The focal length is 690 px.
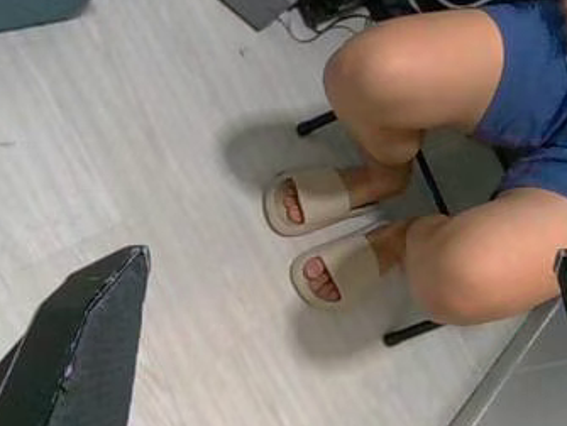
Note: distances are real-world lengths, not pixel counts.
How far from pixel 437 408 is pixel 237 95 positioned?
659mm

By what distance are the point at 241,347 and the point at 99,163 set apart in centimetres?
33.7

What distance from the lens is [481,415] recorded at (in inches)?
45.98

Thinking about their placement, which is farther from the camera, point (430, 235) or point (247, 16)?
point (247, 16)

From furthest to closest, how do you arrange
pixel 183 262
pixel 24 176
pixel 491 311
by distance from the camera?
pixel 183 262 > pixel 24 176 > pixel 491 311

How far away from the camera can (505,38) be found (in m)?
0.832

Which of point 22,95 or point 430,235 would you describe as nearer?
point 430,235

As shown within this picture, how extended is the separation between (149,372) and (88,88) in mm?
413

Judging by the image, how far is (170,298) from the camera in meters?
0.971

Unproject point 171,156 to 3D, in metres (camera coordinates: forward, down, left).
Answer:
(1.049, -0.087, 0.171)

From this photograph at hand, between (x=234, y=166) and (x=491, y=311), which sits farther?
(x=234, y=166)

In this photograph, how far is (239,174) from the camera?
1124mm

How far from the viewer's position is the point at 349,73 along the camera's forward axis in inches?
31.71

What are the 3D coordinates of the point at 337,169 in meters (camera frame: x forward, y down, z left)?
(1.180, -0.075, -0.093)

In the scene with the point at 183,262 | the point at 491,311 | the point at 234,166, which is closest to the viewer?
the point at 491,311

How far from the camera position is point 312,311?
3.696 ft

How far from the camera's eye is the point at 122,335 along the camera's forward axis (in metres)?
0.101

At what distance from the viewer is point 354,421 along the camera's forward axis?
3.628 ft

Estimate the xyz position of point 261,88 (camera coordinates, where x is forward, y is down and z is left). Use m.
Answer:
(1.218, -0.223, 0.040)

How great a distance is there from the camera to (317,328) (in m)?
1.120

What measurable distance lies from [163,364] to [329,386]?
293 mm

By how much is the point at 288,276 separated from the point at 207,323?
0.587 ft

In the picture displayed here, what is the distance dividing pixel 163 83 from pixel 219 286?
1.095 ft
